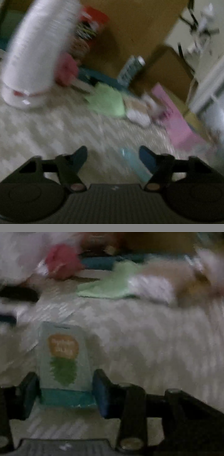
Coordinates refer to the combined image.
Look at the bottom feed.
The depth of the tissue pack at pixel 64,361 is 14 centimeters.
The depth of the patterned cloth at pixel 177,346 is 20 centimeters.
The depth of point 207,362 is 18 centimeters.
The depth of point 205,362 is 18 centimeters.
The depth of point 38,256 is 35 centimeters.
The depth of point 54,393 is 12 centimeters.
Point 14,372 lies at roughly 19 centimeters from the camera.
The patterned cloth at pixel 177,346 and the tissue pack at pixel 64,361 sit about 11 centimeters from each other.
